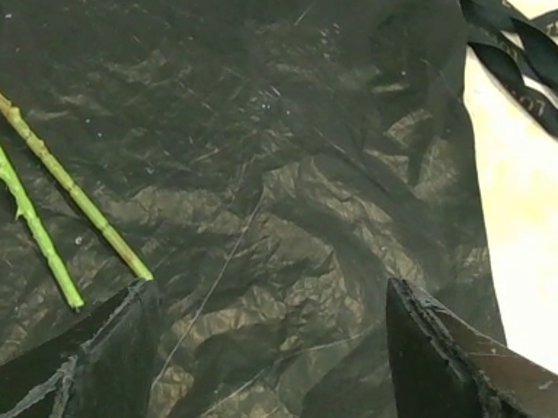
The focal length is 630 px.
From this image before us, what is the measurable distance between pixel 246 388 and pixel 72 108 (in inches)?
5.86

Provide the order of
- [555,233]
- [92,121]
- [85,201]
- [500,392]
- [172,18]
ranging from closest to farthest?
[500,392] → [85,201] → [92,121] → [172,18] → [555,233]

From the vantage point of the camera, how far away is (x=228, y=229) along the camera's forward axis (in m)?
0.292

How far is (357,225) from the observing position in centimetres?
31.9

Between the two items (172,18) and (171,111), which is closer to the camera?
(171,111)

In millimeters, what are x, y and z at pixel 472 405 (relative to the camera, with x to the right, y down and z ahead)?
(26, 27, 86)

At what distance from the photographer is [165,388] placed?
0.820 ft

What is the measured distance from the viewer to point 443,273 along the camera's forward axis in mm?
326

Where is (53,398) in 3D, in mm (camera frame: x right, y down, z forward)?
(-29, 25, 81)

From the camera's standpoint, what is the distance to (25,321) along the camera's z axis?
0.241m

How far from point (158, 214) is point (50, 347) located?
0.182m

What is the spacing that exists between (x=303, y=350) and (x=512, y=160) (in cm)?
19.3

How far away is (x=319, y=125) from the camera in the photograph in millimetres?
335

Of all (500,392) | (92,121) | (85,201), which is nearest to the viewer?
(500,392)

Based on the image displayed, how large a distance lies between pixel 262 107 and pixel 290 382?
0.460 ft

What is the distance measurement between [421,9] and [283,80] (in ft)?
0.376

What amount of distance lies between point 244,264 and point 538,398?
0.212 metres

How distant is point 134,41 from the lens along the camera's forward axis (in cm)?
31.8

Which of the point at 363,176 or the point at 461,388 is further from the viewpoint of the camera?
the point at 363,176

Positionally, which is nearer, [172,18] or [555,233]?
[172,18]

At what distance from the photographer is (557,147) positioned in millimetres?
409

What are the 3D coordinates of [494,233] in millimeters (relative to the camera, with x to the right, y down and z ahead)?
(121, 14, 355)

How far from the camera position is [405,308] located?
12.9 cm
